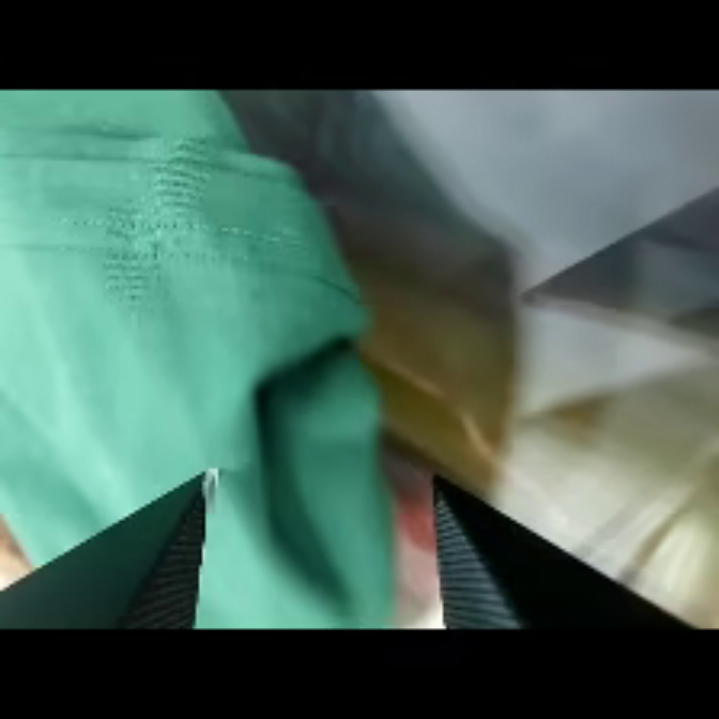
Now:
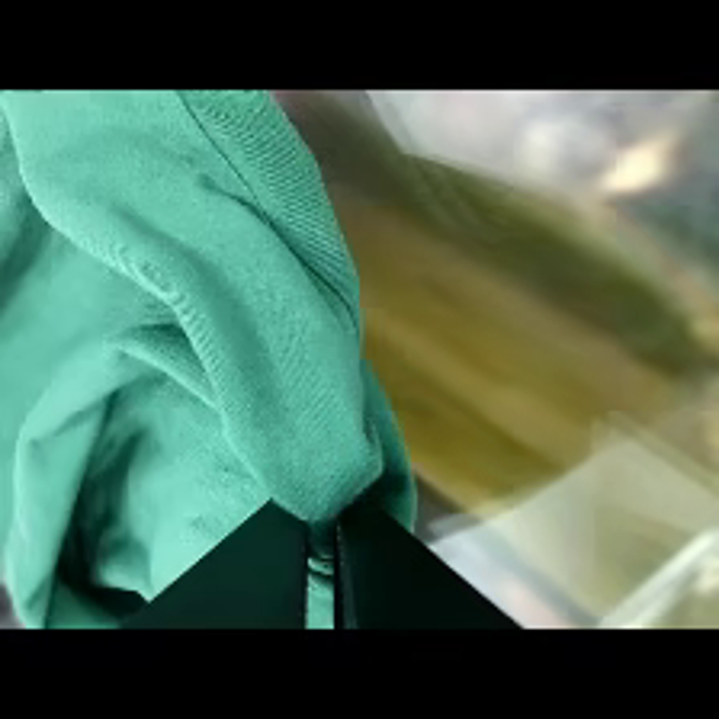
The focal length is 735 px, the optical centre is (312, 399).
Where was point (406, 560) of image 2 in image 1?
on the gripper
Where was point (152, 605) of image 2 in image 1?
on the gripper
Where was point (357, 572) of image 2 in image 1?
on the gripper
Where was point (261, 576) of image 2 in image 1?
on the gripper
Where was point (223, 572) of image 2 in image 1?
on the gripper
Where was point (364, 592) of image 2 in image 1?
on the gripper
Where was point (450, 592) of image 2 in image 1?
on the gripper
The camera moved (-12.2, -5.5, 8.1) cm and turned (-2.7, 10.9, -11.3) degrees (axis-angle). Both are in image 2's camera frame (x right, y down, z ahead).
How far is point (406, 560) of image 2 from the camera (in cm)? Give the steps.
In image 1: it moves with the camera, so can't triangulate
Depth by eye ≈ 12.2 cm
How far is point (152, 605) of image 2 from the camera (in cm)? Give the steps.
In image 1: it moves with the camera, so can't triangulate
Depth by eye ≈ 10.5 cm
